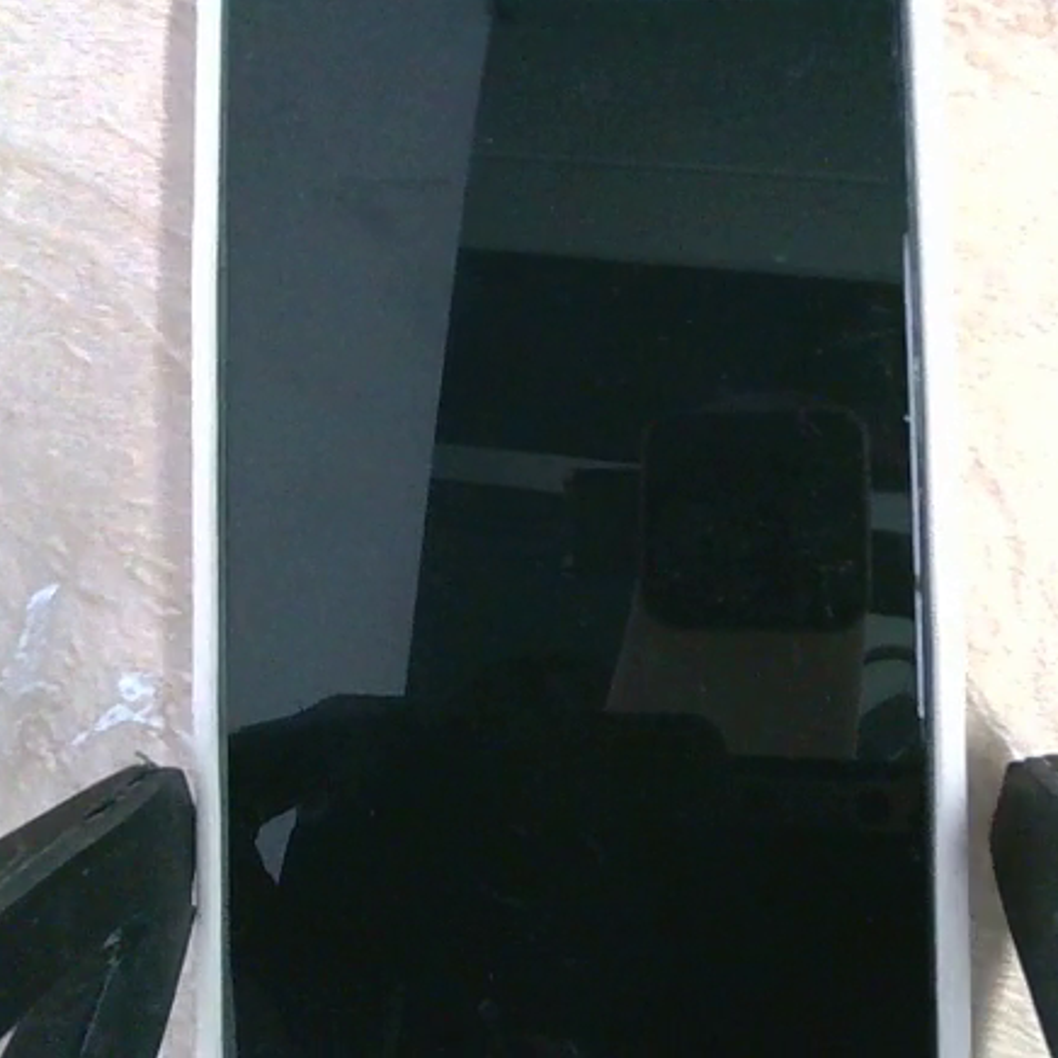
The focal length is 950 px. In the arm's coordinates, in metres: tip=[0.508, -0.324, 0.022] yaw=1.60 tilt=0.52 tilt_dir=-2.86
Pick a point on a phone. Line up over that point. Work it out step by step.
Phone: at (583, 670)
Spot straight below the gripper: (596, 815)
Error right in the picture: about -0.001 m
Error up in the picture: about 0.014 m
Picture right, in the arm's axes = (cos(yaw), sin(yaw)) = (cos(1.60), sin(1.60)) = (-0.029, 1.000)
Picture up, in the arm's axes = (-sin(yaw), cos(yaw)) = (-1.000, -0.029)
Move = error right * picture right + error up * picture up = -0.001 * (-0.029, 1.000) + 0.014 * (-1.000, -0.029) = (-0.014, -0.001) m
Target = tip + move = (0.508, -0.324) + (-0.014, -0.001) = (0.494, -0.325) m
Distance to move = sqrt((-0.014)^2 + (-0.001)^2) = 0.014 m
Already lined up (within 0.02 m)? 0.014 < 0.02, so yes
